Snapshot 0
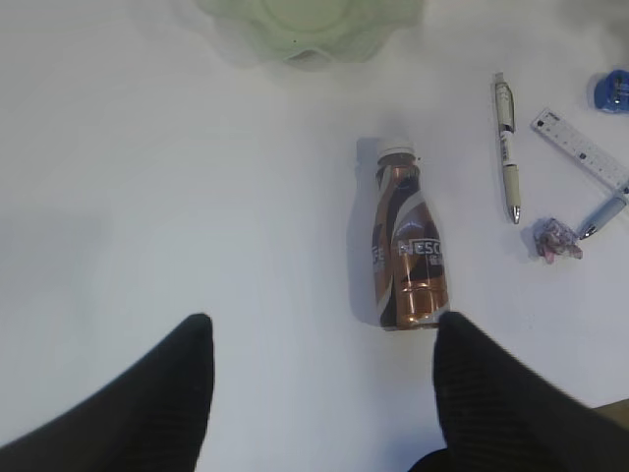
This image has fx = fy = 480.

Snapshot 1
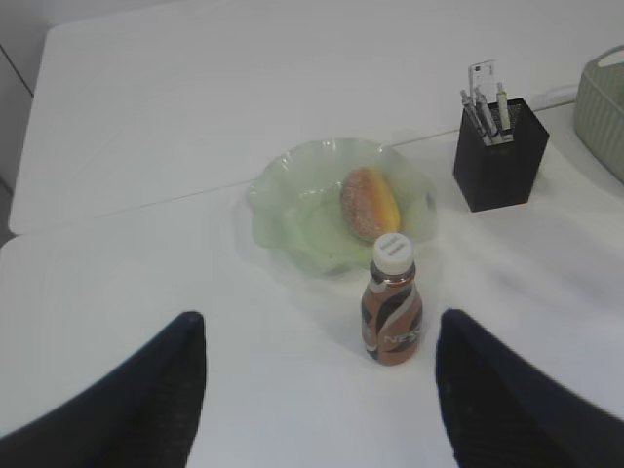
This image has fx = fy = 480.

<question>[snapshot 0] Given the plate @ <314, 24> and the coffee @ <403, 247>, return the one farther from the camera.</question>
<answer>The plate</answer>
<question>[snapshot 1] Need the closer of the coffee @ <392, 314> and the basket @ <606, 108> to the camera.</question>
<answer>The coffee</answer>
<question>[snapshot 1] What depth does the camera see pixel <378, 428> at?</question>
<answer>44.9 centimetres</answer>
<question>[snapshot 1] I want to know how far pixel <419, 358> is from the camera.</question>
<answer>48.8 centimetres</answer>
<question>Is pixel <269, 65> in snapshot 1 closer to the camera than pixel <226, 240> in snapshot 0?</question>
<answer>No</answer>
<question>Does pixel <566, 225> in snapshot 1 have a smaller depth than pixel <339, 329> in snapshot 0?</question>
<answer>No</answer>
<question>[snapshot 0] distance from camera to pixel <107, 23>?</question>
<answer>46.5 centimetres</answer>
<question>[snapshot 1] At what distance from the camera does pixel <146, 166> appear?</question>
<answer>71.8 centimetres</answer>
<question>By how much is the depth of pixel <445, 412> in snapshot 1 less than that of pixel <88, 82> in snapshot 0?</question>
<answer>33.9 centimetres</answer>
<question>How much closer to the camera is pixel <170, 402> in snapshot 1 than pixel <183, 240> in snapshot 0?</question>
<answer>33.5 centimetres</answer>
